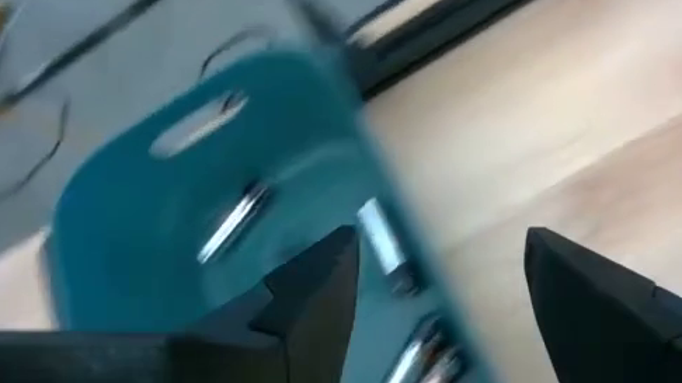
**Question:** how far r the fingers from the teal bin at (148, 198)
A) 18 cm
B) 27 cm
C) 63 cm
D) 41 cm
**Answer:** A) 18 cm

